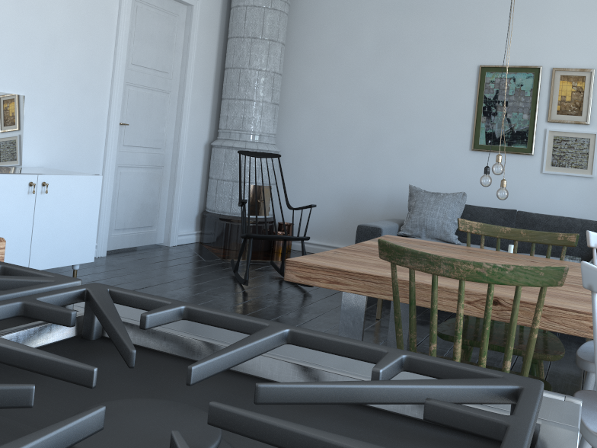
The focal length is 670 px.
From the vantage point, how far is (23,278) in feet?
1.66

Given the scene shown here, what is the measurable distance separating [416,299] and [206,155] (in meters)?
5.37

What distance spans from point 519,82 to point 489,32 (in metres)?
0.56

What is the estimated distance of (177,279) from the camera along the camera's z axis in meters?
5.08

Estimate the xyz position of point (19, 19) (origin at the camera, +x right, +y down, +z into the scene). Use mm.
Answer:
(-1938, -1414, 4506)

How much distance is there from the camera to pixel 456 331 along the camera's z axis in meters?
1.69

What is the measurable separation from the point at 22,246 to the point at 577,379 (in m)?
3.27

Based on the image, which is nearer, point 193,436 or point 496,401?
point 193,436

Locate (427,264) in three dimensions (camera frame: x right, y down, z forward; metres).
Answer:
(0.32, 0.10, 1.69)

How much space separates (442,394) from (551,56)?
20.7ft

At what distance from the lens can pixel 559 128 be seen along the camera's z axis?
6.04 metres

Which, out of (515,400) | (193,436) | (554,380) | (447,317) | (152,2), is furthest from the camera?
(152,2)

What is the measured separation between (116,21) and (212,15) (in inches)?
58.2

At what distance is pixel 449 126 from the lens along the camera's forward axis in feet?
21.1

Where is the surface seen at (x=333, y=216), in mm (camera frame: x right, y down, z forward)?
(359, -80, 6990)

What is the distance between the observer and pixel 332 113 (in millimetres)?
6926

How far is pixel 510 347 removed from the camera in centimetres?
167

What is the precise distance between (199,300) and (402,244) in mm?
2168

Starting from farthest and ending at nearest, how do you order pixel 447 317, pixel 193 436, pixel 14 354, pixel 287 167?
pixel 287 167
pixel 447 317
pixel 14 354
pixel 193 436

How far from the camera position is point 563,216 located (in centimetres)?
577

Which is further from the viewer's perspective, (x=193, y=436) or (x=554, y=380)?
(x=554, y=380)

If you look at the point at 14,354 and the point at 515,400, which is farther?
the point at 515,400

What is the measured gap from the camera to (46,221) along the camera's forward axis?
169 inches
